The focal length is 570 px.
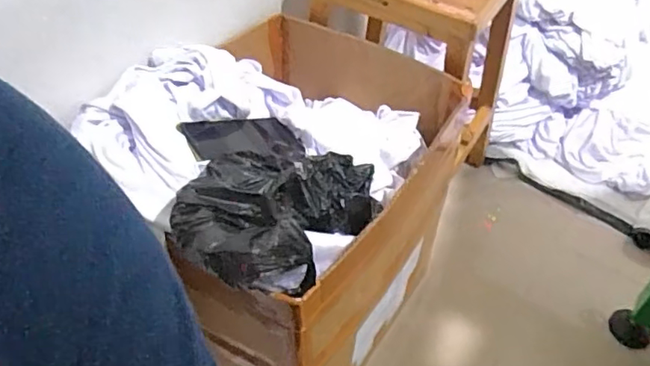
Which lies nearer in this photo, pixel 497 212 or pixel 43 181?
pixel 43 181

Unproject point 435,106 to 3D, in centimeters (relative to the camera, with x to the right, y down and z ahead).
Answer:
(17.5, -12.0, 87.6)

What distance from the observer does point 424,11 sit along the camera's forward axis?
0.818 metres

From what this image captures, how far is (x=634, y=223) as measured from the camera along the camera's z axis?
1.180 m

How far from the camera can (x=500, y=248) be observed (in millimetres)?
1333

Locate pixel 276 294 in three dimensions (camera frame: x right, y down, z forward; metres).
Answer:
(-0.046, 0.110, 0.561)

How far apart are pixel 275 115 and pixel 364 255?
0.245 meters

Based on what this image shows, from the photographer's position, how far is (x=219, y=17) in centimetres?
86.1

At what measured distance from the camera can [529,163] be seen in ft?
4.396

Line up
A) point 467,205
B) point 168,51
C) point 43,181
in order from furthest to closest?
point 467,205 > point 168,51 > point 43,181

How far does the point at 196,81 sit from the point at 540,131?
911 millimetres

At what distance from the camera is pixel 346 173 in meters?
0.648

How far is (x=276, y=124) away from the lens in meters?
0.771

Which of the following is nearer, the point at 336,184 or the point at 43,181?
the point at 43,181

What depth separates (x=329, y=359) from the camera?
2.348ft

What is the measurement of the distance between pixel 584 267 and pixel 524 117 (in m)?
0.373

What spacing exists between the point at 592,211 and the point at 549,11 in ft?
1.518

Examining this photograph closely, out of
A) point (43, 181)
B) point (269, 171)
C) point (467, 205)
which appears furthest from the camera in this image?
point (467, 205)

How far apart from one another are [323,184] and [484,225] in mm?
824

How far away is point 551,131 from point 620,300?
42.0cm

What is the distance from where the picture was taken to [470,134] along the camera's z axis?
108.9cm

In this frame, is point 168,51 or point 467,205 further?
point 467,205

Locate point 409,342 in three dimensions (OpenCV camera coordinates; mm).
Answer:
(152, 282, 994)
